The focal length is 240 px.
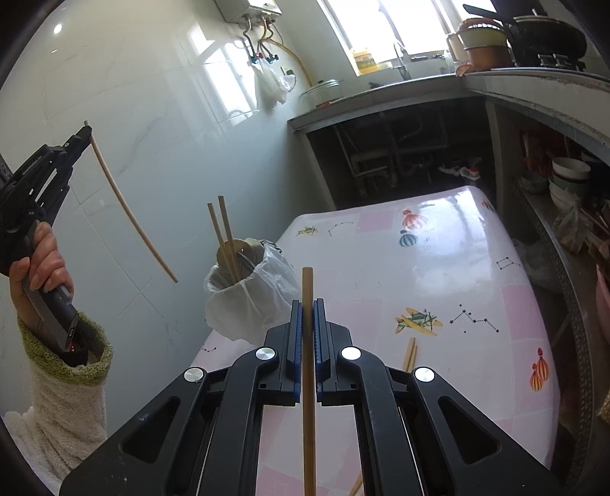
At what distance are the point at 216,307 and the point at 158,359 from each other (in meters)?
0.501

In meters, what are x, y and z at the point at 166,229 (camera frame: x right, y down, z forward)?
(-0.441, -0.065, 0.606)

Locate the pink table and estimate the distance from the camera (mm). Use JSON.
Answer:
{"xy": [457, 274], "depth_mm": 335}

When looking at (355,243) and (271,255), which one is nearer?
(271,255)

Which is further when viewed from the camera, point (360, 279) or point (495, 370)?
point (360, 279)

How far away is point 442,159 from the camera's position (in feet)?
3.950

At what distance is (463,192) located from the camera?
50.5cm

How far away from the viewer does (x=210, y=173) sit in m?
0.749

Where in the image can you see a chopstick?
[129, 213]

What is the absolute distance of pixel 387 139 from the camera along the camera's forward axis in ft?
4.439

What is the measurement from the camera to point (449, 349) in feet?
0.811

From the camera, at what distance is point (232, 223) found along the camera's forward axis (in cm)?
83.5

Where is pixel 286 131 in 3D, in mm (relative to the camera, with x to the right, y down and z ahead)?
(-140, -641, 1138)

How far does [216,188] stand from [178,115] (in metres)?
0.315

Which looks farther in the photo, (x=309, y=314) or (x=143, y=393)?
(x=143, y=393)

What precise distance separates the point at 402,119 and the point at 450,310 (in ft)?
4.200

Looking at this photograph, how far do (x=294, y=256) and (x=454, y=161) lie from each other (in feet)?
3.621

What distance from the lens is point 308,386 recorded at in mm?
107

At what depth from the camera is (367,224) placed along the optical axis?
1.870 feet

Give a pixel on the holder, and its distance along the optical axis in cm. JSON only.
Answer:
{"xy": [248, 301], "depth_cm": 25.7}
